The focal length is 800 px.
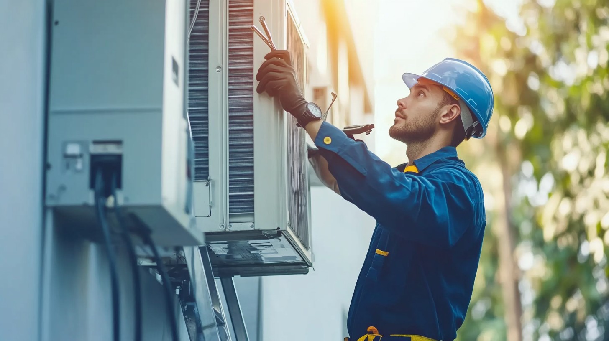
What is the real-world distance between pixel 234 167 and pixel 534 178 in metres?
11.3

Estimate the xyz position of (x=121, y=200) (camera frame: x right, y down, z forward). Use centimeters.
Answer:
(-43, 7, 188)

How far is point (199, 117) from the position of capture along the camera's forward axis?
274 cm

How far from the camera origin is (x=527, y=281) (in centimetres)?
1462

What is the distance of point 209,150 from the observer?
2.70m

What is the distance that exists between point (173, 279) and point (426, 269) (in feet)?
3.09

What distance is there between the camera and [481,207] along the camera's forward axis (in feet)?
9.84

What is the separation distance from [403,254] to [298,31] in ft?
3.42

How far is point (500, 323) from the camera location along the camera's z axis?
17672mm

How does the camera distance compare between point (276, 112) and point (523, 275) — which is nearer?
point (276, 112)

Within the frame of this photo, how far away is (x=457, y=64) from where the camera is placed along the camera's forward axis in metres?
3.30

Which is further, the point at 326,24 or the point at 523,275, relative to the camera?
the point at 523,275

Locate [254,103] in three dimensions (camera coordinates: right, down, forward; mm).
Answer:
(-173, -231, 2736)

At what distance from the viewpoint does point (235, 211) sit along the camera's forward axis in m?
2.68

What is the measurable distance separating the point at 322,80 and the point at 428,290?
345 centimetres

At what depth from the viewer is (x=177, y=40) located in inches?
83.6

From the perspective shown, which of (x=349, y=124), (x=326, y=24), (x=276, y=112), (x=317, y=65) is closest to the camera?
(x=276, y=112)

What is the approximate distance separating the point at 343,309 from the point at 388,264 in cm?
498

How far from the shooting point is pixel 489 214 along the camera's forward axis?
54.6 feet

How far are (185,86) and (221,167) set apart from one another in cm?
56

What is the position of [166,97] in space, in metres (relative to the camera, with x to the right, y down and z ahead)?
(-0.34, -0.18, 1.97)

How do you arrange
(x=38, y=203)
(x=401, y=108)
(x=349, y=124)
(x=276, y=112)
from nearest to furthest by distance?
(x=38, y=203) → (x=276, y=112) → (x=401, y=108) → (x=349, y=124)
